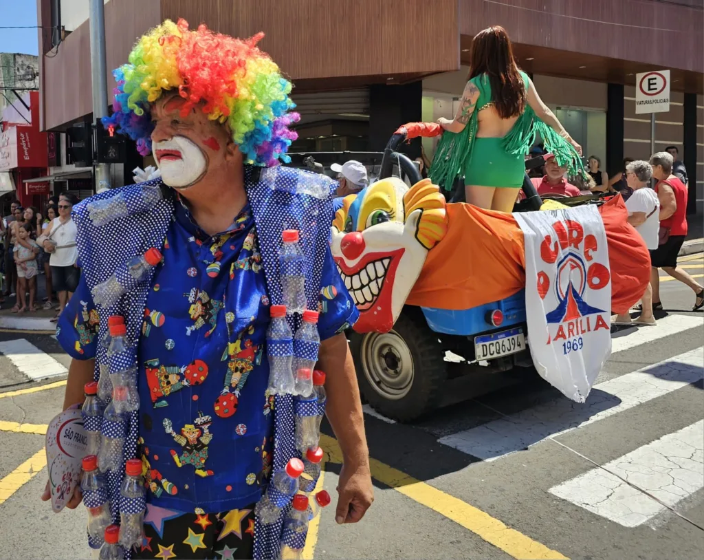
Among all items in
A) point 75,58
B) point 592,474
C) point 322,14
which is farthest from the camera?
point 75,58

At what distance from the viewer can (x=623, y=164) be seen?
16.6m

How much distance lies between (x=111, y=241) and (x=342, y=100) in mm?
12783

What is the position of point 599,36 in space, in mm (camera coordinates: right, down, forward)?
(5506, -5399, 14758)

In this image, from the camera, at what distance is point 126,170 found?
53.9 ft

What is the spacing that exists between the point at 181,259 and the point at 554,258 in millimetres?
3231

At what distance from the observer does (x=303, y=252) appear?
5.97ft

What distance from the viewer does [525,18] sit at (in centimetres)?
1347

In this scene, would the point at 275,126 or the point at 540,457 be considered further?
the point at 540,457

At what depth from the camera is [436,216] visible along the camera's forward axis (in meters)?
4.19

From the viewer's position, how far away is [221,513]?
5.96 feet

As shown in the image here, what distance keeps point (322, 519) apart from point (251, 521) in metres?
1.76

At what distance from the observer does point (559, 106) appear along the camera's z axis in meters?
17.5

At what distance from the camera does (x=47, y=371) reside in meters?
6.69

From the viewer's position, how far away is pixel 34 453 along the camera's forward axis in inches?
177

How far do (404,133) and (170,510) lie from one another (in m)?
3.80

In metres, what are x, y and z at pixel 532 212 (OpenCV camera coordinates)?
(1.22, -0.46, 4.50)

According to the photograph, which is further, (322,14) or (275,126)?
(322,14)

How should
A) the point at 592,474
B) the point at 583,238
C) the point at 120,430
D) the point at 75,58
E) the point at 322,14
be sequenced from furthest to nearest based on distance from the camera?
the point at 75,58 > the point at 322,14 > the point at 583,238 > the point at 592,474 > the point at 120,430

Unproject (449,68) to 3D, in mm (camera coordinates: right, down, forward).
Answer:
(1778, -3863, 12141)

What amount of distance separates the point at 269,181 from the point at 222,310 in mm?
412

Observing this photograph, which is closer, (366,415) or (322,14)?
(366,415)

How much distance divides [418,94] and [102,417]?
12.8 metres
